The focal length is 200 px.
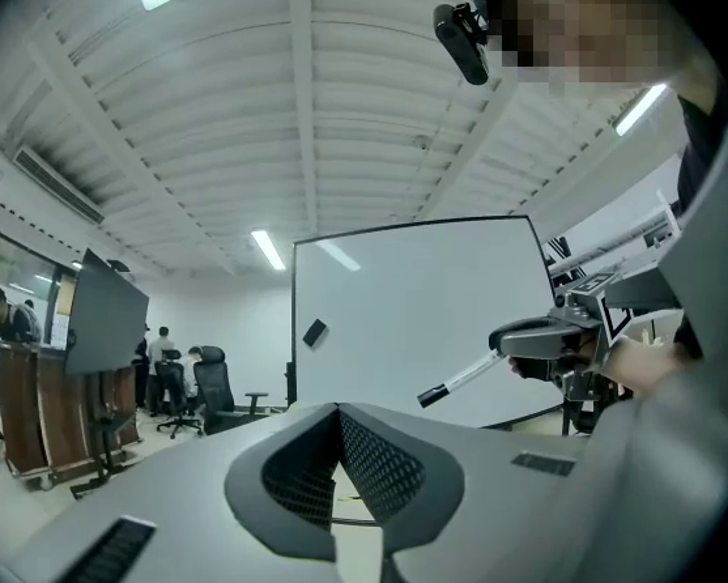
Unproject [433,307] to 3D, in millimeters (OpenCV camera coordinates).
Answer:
(282, 64, 792)

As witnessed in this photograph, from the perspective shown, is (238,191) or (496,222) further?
(238,191)

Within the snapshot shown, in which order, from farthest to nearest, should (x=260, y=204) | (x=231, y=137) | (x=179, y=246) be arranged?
(x=179, y=246) → (x=260, y=204) → (x=231, y=137)

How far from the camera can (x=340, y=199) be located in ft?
7.861

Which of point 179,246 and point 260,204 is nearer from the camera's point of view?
point 260,204

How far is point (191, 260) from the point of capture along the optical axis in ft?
10.310

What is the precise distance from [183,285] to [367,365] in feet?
15.491

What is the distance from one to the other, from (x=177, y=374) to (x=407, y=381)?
109.62 inches

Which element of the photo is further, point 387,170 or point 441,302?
point 387,170

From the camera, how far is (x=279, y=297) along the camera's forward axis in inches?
147.65

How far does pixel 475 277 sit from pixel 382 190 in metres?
1.941

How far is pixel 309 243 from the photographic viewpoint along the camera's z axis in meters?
0.933

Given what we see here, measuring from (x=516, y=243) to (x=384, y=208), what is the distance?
82.69 inches

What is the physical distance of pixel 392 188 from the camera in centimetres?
231.9

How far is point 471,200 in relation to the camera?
8.506ft

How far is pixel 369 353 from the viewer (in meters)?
0.764

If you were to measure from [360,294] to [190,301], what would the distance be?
4.385 meters

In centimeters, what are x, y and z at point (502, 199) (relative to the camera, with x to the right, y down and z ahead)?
(206.5, -136.7, 254.7)

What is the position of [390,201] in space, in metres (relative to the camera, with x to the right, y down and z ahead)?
(0.363, -1.199, 2.556)

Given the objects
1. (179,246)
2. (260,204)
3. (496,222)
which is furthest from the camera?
(179,246)

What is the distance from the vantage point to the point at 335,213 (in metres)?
2.659

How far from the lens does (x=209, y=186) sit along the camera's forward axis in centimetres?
170.3

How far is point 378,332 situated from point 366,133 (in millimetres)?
1783
